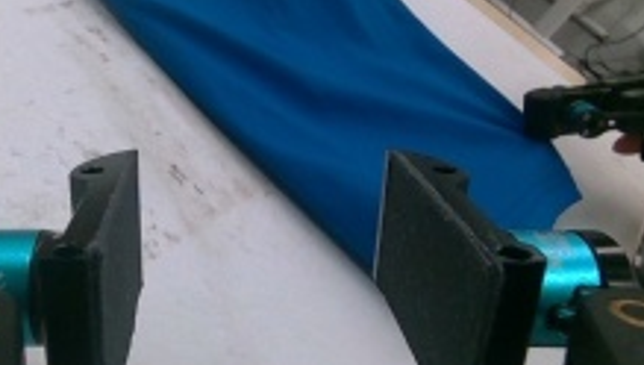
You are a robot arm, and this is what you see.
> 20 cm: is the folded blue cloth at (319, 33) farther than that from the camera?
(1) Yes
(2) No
(1) Yes
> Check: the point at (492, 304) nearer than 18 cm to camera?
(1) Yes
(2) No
(1) Yes
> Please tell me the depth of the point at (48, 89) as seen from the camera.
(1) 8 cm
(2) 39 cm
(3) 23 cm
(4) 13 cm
(3) 23 cm
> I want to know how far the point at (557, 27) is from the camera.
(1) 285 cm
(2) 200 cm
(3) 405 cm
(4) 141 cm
(1) 285 cm
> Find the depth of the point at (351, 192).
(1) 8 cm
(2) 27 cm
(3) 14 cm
(2) 27 cm
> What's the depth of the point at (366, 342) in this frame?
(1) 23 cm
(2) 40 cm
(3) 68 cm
(1) 23 cm
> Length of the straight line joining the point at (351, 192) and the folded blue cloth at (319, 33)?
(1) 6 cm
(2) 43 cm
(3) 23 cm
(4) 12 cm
(4) 12 cm
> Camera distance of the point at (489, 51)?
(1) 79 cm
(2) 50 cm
(2) 50 cm
